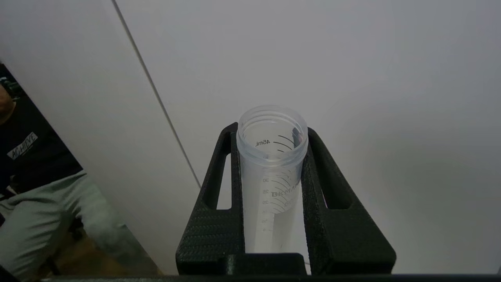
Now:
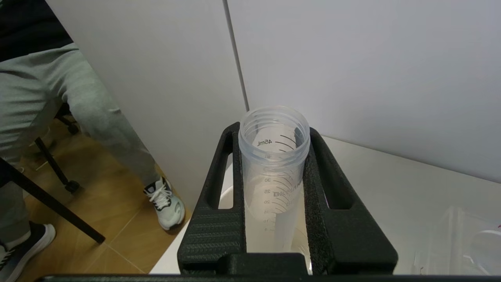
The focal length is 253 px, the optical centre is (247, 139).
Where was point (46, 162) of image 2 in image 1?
[50, 272]
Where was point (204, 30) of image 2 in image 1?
[190, 196]
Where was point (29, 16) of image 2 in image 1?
[54, 151]
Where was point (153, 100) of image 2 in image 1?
[157, 225]
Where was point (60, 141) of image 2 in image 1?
[64, 249]
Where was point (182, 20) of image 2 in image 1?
[176, 189]
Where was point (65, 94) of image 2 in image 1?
[80, 214]
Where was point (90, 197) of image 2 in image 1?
out of view
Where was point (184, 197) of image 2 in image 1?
out of view
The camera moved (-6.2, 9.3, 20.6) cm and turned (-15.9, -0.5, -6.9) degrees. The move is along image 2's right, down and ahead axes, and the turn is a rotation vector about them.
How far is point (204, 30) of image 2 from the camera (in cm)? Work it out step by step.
Match in image 1: (190, 196)
Lens distortion: small
Without the rotation = (190, 196) rotated by (15.9, 0.5, 6.9) degrees = (191, 118)
Disparity in y = 118 - 30 = 88 px
Pixels from centre = 118 - 139 = -21 px
Depth = (focal length * move down - pixels from centre * move ahead) / disparity = (253 * 9.3 - (-21) * 20.6) / 88 = (2352.9 - (-432.6)) / 88 = 2785.5 / 88 = 31.7 cm
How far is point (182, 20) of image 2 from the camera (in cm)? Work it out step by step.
Match in image 1: (176, 189)
Lens distortion: small
Without the rotation = (176, 189) rotated by (15.9, 0.5, 6.9) degrees = (178, 110)
Disparity in y = 110 - 20 = 90 px
Pixels from centre = 110 - 139 = -29 px
Depth = (focal length * move down - pixels from centre * move ahead) / disparity = (253 * 9.3 - (-29) * 20.6) / 90 = (2352.9 - (-597.4)) / 90 = 2950.3 / 90 = 32.8 cm
